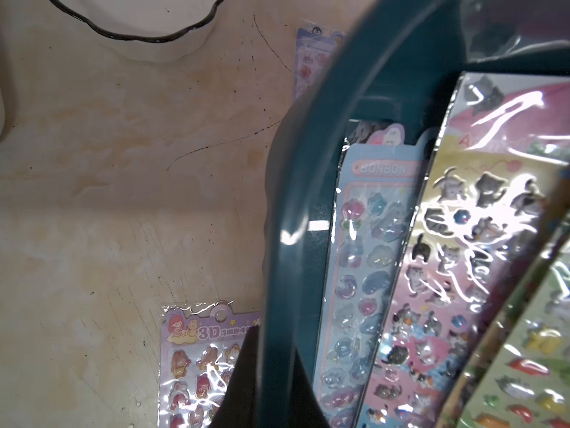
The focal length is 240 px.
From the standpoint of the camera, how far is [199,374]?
0.191 meters

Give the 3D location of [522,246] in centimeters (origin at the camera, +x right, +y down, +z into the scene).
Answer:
(9.7, 1.2, 10.8)

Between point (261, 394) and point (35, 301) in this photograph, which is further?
point (35, 301)

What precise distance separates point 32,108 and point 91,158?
54mm

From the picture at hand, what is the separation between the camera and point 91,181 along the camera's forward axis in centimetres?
17.5

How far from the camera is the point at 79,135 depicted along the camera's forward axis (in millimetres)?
174

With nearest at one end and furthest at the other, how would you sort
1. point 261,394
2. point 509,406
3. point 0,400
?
1. point 261,394
2. point 509,406
3. point 0,400

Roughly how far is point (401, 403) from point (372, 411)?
0.015 metres

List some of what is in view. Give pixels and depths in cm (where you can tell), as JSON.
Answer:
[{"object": "pink sheet", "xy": [457, 259], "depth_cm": 10.8}, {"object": "storage box", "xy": [280, 259]}, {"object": "pale blue sheet", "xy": [361, 259], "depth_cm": 10.5}, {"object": "purple sheet", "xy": [195, 363], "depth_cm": 19.1}]

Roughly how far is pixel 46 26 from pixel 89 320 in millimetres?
220

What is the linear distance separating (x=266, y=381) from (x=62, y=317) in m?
0.190

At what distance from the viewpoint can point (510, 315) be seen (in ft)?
0.375

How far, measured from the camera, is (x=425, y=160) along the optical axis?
0.095 m

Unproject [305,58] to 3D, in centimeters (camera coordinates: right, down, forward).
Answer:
(2.0, -15.0, 24.5)

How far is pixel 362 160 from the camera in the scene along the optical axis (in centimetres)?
9.3

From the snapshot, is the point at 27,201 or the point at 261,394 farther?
the point at 27,201

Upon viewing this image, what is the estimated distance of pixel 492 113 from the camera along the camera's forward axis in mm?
90

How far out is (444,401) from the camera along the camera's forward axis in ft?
0.427
